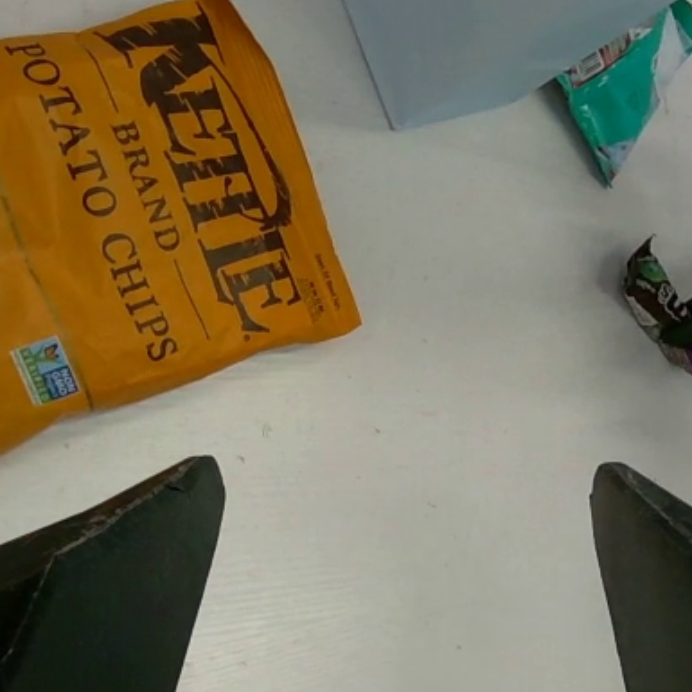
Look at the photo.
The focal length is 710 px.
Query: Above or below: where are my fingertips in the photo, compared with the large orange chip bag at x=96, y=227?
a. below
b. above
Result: a
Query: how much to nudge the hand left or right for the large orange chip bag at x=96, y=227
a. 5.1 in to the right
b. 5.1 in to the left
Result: b
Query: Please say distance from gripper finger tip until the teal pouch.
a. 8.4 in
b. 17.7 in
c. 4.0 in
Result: b
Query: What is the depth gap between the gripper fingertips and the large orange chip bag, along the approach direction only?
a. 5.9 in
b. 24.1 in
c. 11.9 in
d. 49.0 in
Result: a
